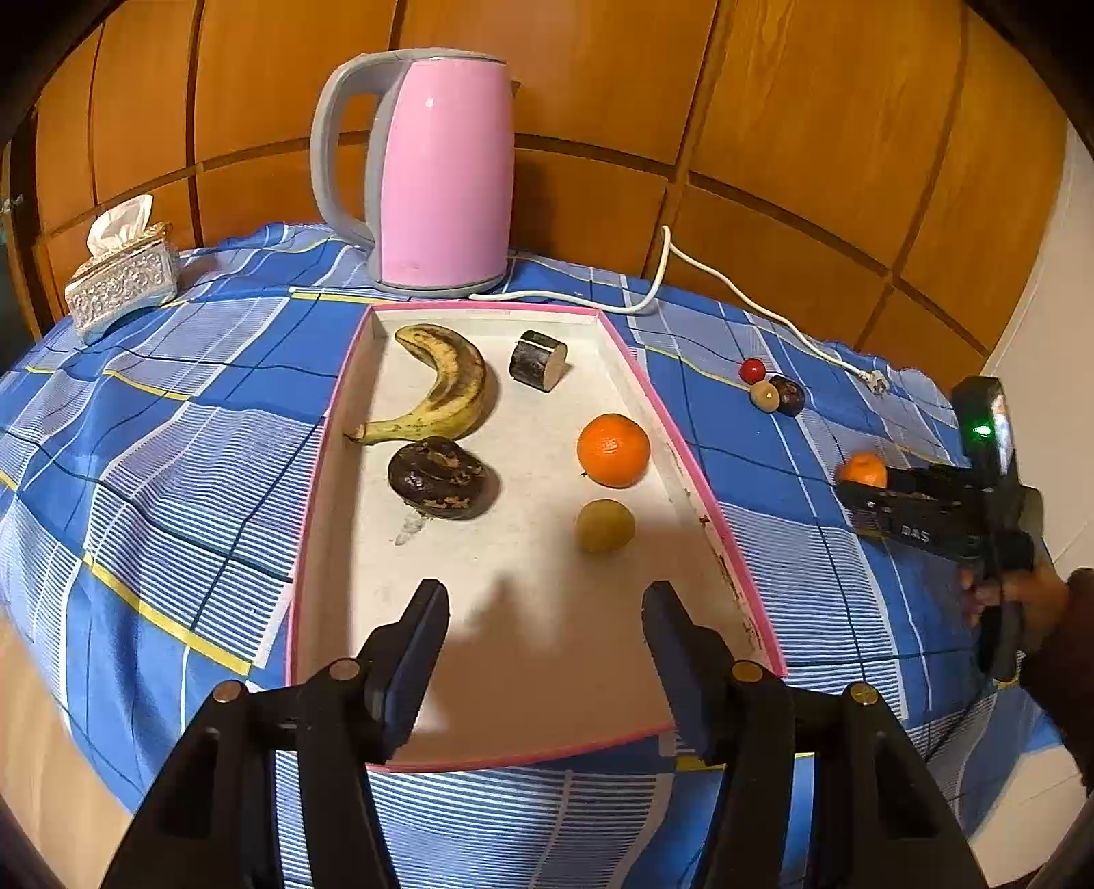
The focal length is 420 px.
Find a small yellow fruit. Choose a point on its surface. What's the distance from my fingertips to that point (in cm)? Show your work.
Where the fingertips would meet: pixel (542, 586), depth ≈ 13.1 cm
Small yellow fruit: pixel (606, 523), depth ≈ 19.0 cm
Forward = object depth - fingertip depth = 19.0 - 13.1 = 5.9 cm
Right of the fingertips ≈ 2.9 cm
Down from the fingertips ≈ -1.4 cm
Distance = sqrt(forward^2 + right^2 + down^2) = sqrt(5.9^2 + 2.9^2 + (-1.4)^2) = 6.7 cm
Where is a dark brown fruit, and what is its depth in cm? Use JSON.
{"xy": [431, 473], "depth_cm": 17.9}
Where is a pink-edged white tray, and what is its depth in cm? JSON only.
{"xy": [545, 668], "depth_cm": 16.0}
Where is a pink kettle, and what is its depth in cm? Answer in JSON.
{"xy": [438, 168], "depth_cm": 27.0}
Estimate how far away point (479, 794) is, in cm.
12.3
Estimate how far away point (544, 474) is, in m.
0.232
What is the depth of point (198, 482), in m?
0.186
